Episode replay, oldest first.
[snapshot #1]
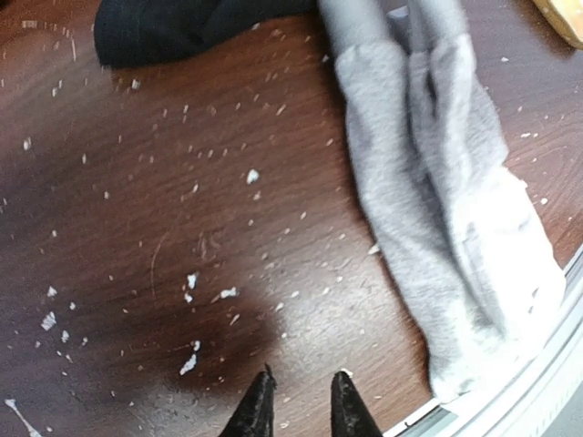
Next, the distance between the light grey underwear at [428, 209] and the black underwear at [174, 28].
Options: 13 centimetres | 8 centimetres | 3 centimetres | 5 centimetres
13 centimetres
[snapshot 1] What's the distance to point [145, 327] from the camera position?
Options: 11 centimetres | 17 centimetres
11 centimetres
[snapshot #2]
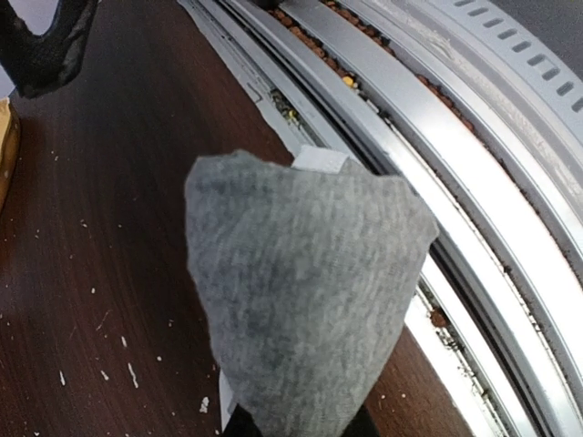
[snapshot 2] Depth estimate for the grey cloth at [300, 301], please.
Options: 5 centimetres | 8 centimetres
5 centimetres
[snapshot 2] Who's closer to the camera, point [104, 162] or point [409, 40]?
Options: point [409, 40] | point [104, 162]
point [409, 40]
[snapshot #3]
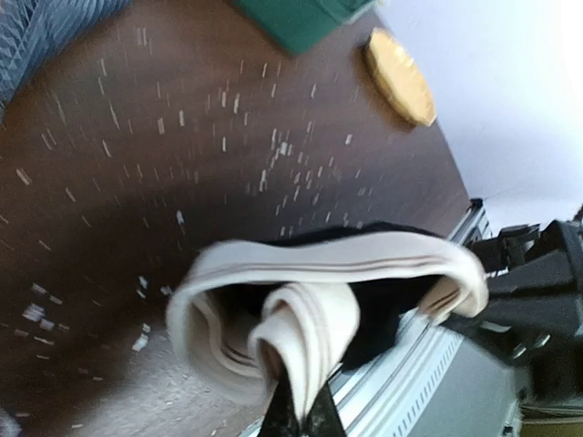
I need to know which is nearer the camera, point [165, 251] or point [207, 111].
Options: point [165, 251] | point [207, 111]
point [165, 251]
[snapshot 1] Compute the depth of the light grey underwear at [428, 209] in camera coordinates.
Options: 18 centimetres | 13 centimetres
13 centimetres
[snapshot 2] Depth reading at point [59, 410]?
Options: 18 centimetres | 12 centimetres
12 centimetres
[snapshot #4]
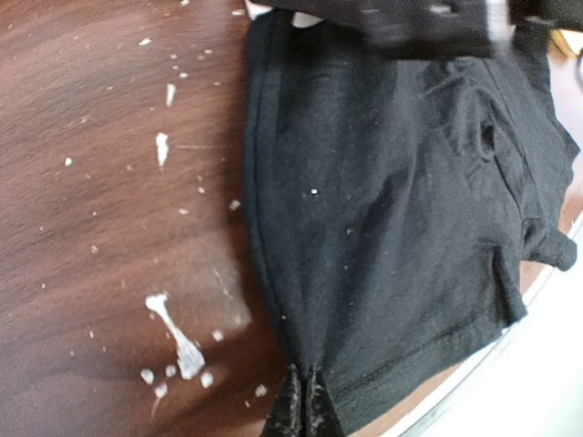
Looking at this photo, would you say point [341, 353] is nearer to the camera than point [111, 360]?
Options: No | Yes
No
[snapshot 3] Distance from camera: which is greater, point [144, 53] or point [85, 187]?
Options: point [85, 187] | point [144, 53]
point [144, 53]
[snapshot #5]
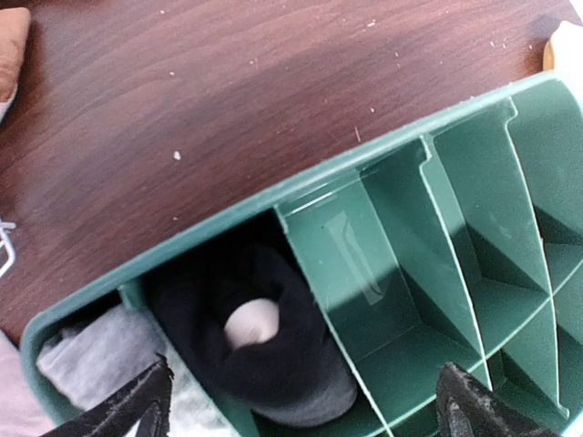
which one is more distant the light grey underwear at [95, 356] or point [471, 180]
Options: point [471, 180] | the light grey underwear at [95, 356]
point [471, 180]
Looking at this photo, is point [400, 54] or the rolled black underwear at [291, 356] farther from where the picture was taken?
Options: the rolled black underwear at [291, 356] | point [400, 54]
point [400, 54]
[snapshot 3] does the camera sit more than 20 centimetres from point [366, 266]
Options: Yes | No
No
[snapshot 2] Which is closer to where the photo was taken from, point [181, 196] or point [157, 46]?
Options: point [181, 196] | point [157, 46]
point [181, 196]
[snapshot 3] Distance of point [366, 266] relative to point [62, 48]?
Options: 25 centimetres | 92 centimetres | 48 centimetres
25 centimetres
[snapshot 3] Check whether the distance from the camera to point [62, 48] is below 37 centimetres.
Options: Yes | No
Yes
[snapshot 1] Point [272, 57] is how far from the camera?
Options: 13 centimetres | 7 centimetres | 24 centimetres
13 centimetres
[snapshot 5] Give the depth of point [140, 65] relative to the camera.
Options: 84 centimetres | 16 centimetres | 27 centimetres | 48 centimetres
16 centimetres
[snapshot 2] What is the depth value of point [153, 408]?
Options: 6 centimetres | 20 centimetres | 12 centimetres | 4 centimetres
12 centimetres
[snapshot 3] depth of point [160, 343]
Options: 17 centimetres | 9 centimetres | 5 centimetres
17 centimetres
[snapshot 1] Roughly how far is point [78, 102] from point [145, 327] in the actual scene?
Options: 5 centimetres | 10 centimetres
10 centimetres
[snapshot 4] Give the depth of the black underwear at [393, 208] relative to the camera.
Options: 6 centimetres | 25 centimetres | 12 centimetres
12 centimetres
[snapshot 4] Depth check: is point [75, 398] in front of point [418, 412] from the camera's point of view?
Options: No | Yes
Yes
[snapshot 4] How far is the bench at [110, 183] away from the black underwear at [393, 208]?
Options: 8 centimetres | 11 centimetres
11 centimetres
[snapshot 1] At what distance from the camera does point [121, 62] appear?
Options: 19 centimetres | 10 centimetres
10 centimetres
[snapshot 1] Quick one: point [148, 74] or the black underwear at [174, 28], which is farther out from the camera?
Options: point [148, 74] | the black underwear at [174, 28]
point [148, 74]
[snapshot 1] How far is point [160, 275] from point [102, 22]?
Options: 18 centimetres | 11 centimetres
11 centimetres
